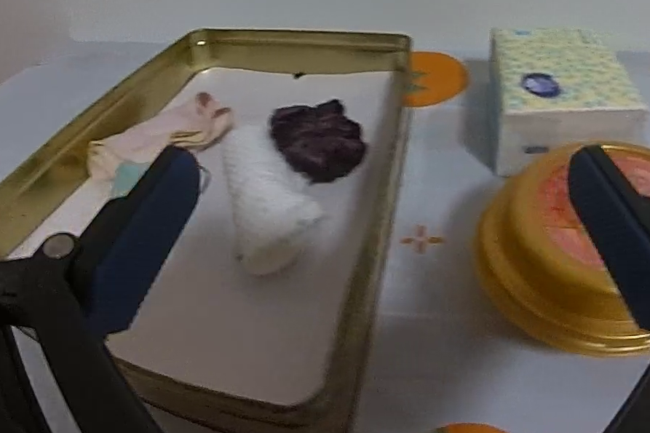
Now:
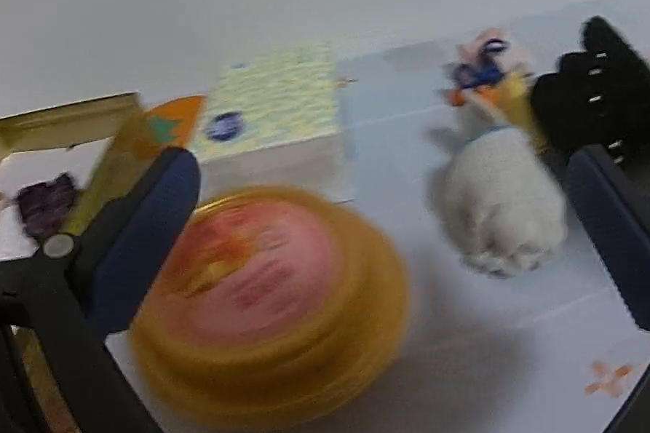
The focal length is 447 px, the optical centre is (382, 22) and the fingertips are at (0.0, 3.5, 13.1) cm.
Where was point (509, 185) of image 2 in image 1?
out of view
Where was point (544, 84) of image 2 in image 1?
out of view
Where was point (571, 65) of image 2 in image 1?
out of view
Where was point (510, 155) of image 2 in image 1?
out of view
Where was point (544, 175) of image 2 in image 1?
out of view
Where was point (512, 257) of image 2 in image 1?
out of view
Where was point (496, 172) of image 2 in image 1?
out of view
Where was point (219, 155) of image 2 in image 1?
[547, 109]
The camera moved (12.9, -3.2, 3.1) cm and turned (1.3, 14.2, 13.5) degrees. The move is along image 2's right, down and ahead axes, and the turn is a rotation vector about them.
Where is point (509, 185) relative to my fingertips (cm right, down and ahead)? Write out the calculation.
In image 1: out of view, so can't triangulate
Depth: about 17.9 cm
Right of the camera: about 5.5 cm
Down from the camera: about 7.1 cm
From the fingertips = (right, down, depth) - fingertips = (5.5, 7.1, 17.9) - (0.0, 3.5, 13.1) = (5.5, 3.6, 4.8) cm
Between the fingers? no
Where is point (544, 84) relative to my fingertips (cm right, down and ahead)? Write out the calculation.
In image 1: out of view, so can't triangulate
Depth: about 22.8 cm
Right of the camera: about 8.8 cm
Down from the camera: about 3.3 cm
From the fingertips = (right, down, depth) - fingertips = (8.8, 3.3, 22.8) - (0.0, 3.5, 13.1) = (8.8, -0.2, 9.7) cm
Between the fingers? no
